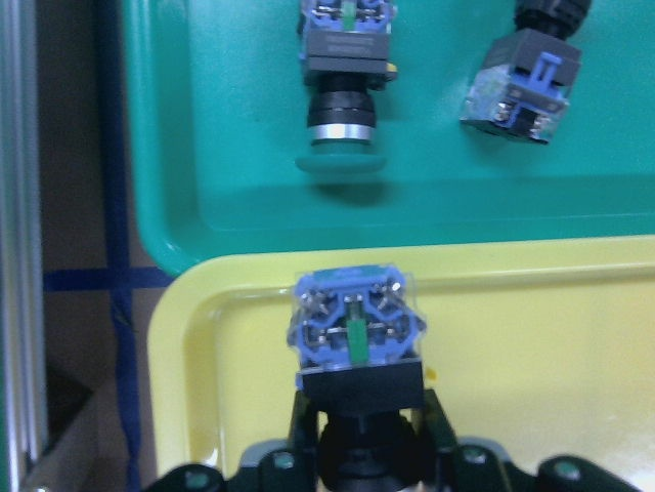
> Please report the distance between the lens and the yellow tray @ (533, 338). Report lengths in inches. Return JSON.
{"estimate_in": 9.7}
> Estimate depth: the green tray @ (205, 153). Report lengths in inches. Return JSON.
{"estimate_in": 8.4}
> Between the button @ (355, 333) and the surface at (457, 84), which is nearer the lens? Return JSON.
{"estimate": "button @ (355, 333)"}
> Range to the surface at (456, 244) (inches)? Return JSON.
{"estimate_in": 8.3}
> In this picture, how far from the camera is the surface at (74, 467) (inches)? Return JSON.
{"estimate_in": 7.8}
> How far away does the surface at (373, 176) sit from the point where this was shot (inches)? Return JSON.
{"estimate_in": 8.9}
